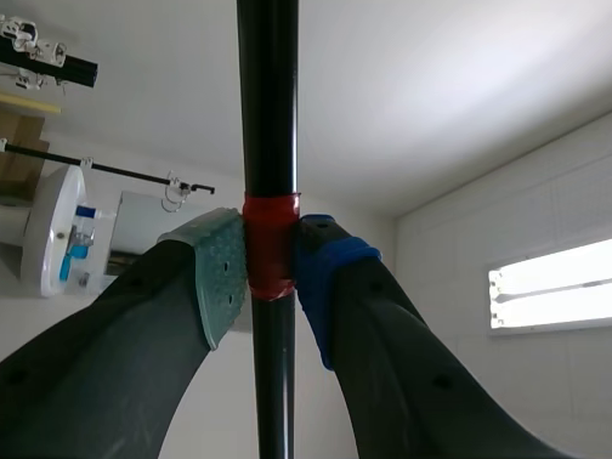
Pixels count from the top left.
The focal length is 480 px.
Give me the range from the camera to the spot at (513, 33). (in m) Digits only.
=> 1.56
What's the camera depth reading for the spot at (390, 37) in m? Digits only.
=> 1.64
Give me the depth of the spot at (108, 3). (in m) Digits only.
=> 1.59
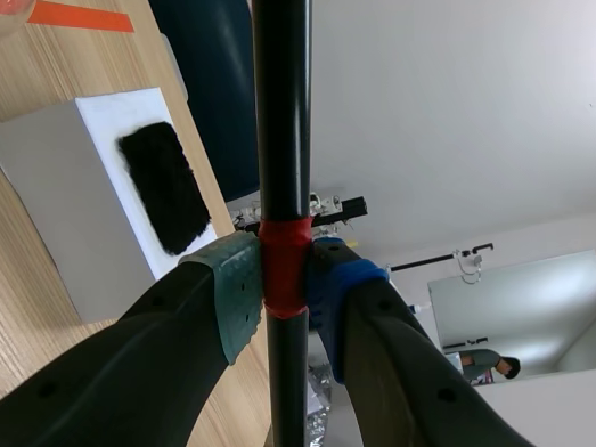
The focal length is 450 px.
Give me the range from the camera to the spot at (541, 246). (in m) Digits only.
=> 2.67
What's the camera depth reading for the spot at (72, 259) in m? Digits only.
=> 0.34
Give me the depth of the spot at (587, 241). (in m) Digits only.
=> 2.60
